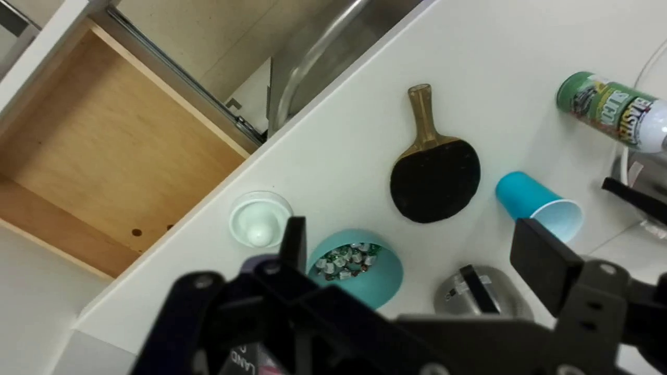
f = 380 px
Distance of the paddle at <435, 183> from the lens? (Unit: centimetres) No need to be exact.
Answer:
64cm.
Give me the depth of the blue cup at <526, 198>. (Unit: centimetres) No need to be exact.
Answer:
61cm.
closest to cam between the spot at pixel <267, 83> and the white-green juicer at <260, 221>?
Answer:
The white-green juicer at <260, 221>.
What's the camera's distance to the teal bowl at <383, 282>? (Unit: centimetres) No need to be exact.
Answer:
71cm.
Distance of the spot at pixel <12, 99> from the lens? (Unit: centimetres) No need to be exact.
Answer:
55cm.
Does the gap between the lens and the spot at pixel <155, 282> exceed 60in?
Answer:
No.
